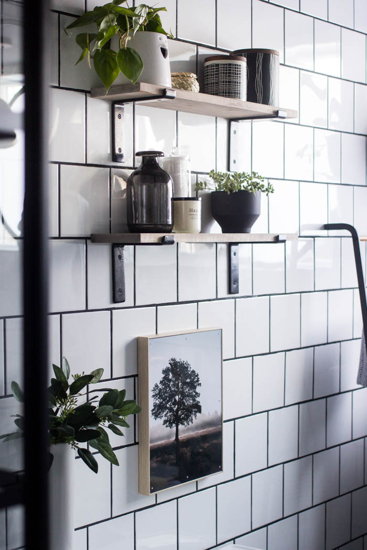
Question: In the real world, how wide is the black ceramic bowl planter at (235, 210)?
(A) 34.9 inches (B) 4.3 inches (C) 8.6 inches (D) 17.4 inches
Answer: B

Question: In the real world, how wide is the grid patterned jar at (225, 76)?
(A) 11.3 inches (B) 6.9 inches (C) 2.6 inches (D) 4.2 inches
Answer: D

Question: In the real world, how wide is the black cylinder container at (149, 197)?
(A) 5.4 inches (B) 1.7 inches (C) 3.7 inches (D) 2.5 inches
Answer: C

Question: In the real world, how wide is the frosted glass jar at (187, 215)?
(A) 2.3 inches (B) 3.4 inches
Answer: A

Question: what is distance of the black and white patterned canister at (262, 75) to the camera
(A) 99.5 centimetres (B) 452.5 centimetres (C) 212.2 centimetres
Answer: C

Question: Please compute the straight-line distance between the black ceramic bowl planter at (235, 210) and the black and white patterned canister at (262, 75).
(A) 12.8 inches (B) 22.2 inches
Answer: A

